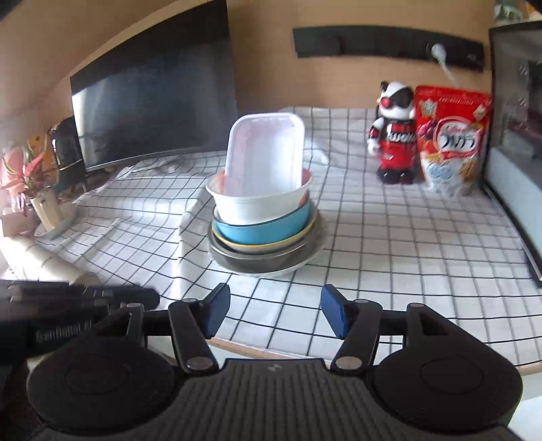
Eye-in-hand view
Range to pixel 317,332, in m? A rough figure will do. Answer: About 0.28 m from the camera.
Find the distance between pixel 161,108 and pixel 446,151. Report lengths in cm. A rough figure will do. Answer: approx 74 cm
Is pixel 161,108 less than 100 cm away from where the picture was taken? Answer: Yes.
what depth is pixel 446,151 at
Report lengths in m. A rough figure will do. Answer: Approximately 0.44 m.
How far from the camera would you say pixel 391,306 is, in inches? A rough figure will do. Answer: Somewhere near 12 in.
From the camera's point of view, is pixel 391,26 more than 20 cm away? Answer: Yes.
